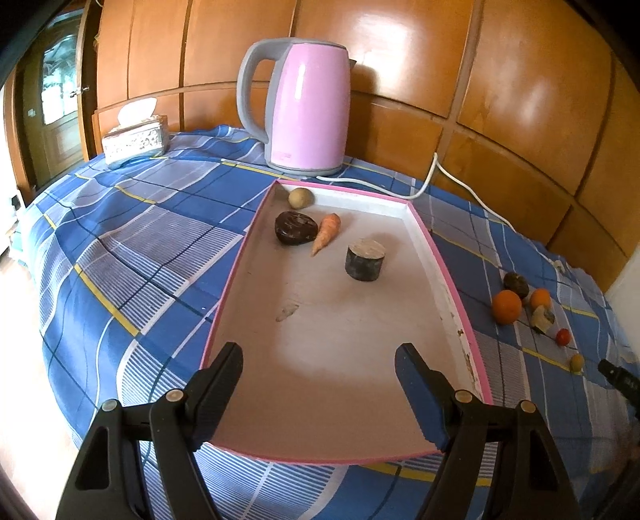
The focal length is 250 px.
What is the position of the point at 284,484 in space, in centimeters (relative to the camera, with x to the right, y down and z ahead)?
(-2.0, 12.3, 10.8)

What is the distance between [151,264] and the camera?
8.13 inches

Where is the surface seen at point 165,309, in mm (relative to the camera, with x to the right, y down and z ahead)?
(-125, 26, 173)

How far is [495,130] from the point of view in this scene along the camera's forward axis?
1.124ft

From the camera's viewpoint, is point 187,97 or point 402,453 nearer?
point 402,453

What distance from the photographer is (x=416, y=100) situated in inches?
14.99

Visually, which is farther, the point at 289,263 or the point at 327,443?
the point at 289,263

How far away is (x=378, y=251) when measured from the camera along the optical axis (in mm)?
217

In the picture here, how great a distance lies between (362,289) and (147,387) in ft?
0.639

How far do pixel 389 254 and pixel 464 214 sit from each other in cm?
27.0

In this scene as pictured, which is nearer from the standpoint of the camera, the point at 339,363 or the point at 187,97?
the point at 339,363

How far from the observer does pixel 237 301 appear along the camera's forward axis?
0.185 meters

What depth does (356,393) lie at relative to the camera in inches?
5.91

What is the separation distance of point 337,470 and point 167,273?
21.4 cm

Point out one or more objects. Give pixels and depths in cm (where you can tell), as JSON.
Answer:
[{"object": "carrot", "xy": [326, 233], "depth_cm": 24.9}, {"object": "little red fruit", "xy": [563, 337]}, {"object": "blue checked cloth", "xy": [140, 248], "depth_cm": 22.1}, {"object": "small round potato", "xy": [301, 197], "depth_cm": 29.1}, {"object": "pink kettle", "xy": [306, 108], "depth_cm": 30.7}, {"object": "tissue box", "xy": [135, 138], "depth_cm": 38.7}]

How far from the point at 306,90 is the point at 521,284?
1.368 feet

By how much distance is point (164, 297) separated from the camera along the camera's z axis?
18.1 centimetres

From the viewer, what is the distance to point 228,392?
8.5cm
